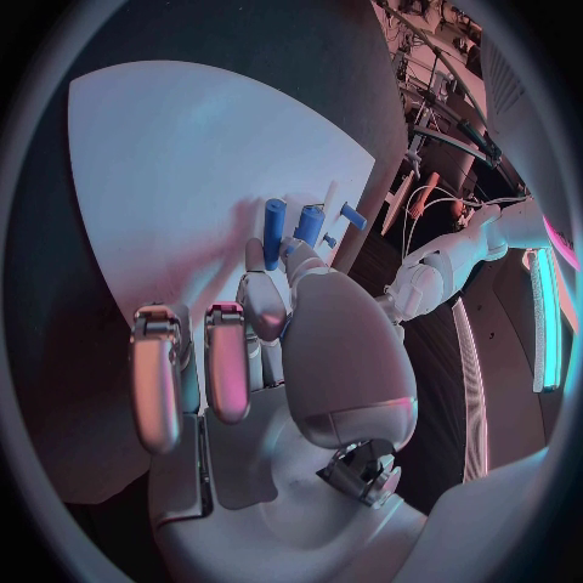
camera range to the small blue cylinder located at (310, 224) - 5.8 inches
point-to-point distance the point at (419, 375)–the small blue cylinder located at (310, 224) - 58.8 inches
distance the point at (384, 151) to the point at (371, 131) - 5.2 inches
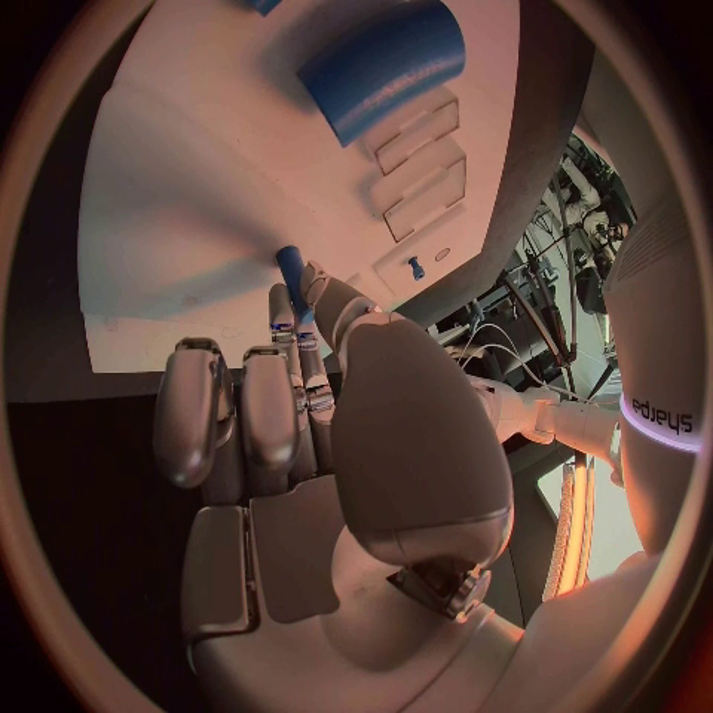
camera range to the small blue peg located at (290, 271) - 5.0 inches
point-to-point distance the small blue peg located at (290, 271)–the point at (441, 232) - 6.6 inches
distance the point at (360, 285) to the point at (452, 238) - 5.0 inches
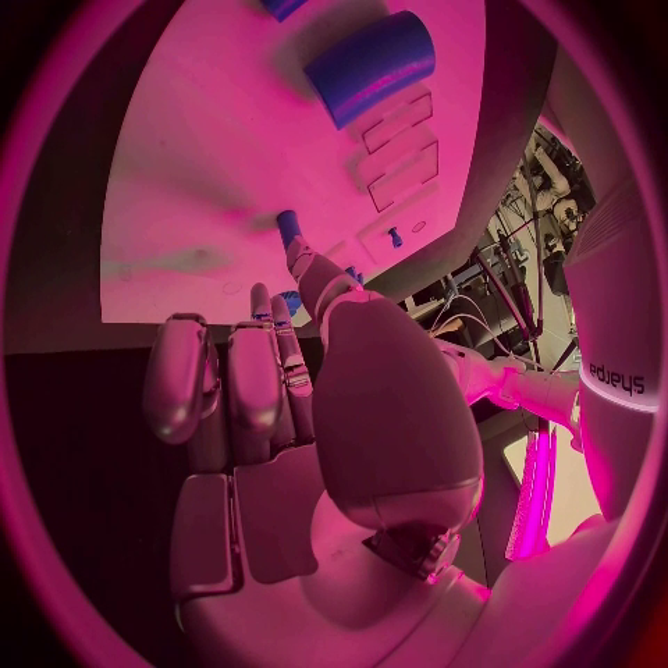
camera range to the point at (379, 210) - 6.4 inches
point-to-point distance the small blue peg located at (288, 224)–the point at (352, 171) - 2.6 inches
distance the point at (405, 226) to the point at (223, 224) - 8.7 inches
